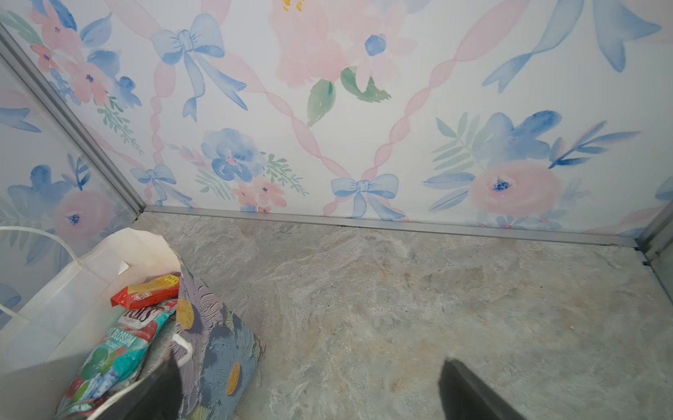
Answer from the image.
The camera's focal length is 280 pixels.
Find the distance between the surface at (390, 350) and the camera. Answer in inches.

About 17.4 inches.

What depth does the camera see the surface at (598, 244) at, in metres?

About 0.551 metres.

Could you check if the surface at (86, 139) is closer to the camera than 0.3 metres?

No.

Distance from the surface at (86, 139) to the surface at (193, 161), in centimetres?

About 28.8 centimetres.

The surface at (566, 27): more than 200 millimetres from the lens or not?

Yes.

